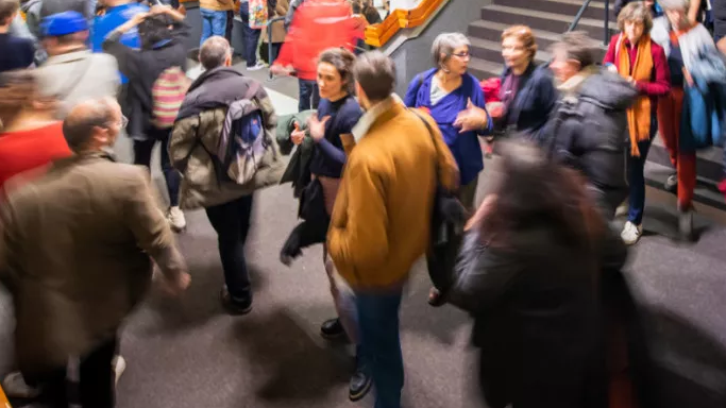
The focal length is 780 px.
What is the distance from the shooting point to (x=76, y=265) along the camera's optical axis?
300 cm

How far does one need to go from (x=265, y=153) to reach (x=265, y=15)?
22.0 feet

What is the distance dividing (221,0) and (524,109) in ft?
23.6

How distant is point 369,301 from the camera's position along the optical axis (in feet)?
9.91

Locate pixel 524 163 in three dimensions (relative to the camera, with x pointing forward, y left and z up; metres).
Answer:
(2.49, -0.52, 0.13)

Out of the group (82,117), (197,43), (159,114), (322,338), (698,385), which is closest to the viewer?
(82,117)

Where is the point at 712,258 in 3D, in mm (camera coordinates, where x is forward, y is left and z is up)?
(5011, -2323, -368)

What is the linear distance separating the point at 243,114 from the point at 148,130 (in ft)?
4.15

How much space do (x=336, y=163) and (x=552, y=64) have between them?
1377 mm

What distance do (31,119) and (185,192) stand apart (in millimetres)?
1011

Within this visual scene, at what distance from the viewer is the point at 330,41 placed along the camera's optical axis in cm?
695

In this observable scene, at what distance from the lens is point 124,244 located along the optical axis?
3094 mm

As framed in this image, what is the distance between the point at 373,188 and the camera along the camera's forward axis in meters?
2.83

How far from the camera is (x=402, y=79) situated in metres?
9.05

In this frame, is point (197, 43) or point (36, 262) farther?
point (197, 43)

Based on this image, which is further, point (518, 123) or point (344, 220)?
point (518, 123)

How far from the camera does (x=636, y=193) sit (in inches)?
208

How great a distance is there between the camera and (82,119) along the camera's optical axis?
2923 millimetres

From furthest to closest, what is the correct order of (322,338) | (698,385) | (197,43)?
(197,43)
(322,338)
(698,385)

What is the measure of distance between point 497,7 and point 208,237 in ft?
17.0

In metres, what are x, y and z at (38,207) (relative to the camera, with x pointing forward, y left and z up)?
(2.90, 1.13, -0.01)

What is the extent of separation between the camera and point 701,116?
5197mm

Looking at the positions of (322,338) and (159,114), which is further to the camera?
(159,114)
